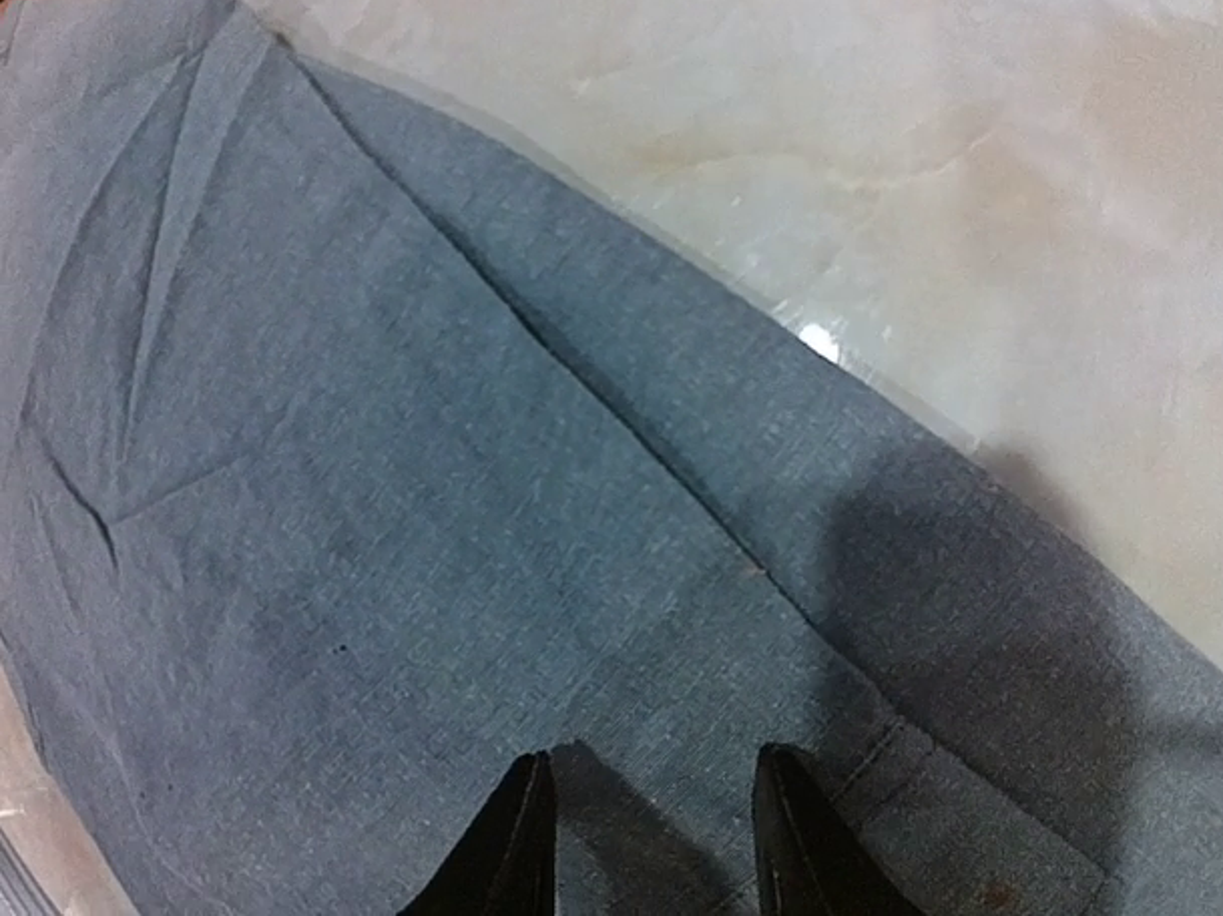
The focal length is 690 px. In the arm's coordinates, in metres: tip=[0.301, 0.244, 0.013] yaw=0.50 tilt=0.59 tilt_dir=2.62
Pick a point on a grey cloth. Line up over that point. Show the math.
Grey cloth: pixel (408, 483)
Going straight down, the gripper lands at: (659, 778)
Gap right in the image ≈ -0.047 m
Gap up in the image ≈ 0.046 m
Image right, in the arm's axes = (cos(yaw), sin(yaw)) = (cos(0.50), sin(0.50)) = (0.878, 0.479)
Image up, in the arm's axes = (-sin(yaw), cos(yaw)) = (-0.479, 0.878)
Move = gap right × image right + gap up × image up = -0.047 × (0.878, 0.479) + 0.046 × (-0.479, 0.878) = (-0.063, 0.018) m
Goal = tip + move = (0.301, 0.244) + (-0.063, 0.018) = (0.238, 0.262) m
Distance to move = √((-0.063)² + 0.018²) = 0.066 m
Lined up before moving (within 0.02 m)? 0.066 ≥ 0.02, so no
